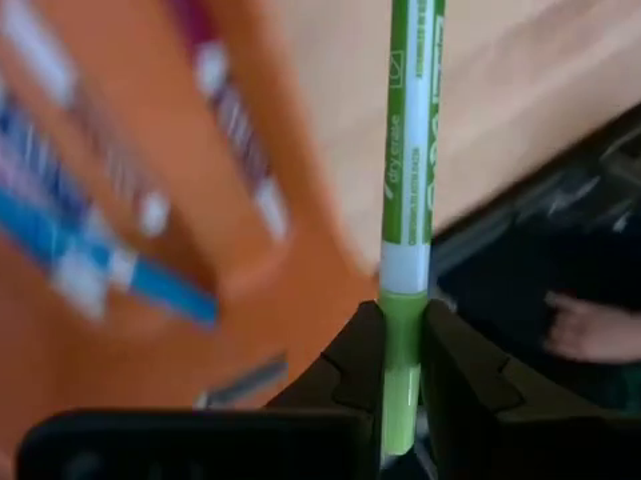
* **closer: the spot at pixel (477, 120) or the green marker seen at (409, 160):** The green marker seen at (409, 160)
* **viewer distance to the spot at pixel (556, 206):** 29 cm
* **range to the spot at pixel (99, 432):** 4 cm
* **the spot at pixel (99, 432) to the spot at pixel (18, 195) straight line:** 18 cm
